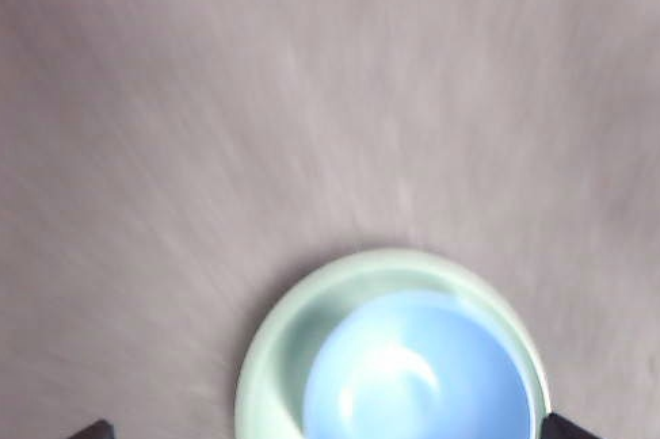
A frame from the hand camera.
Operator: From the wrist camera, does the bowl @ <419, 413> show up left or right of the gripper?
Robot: right
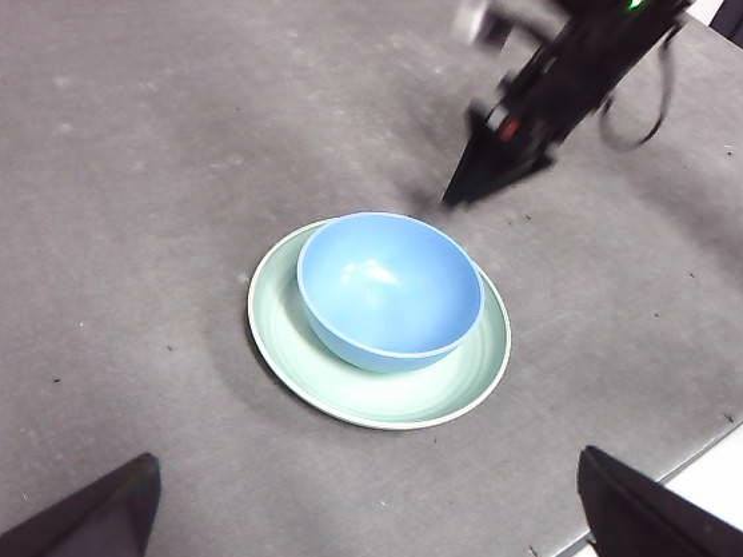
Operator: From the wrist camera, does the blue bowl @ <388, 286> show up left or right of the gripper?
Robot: right
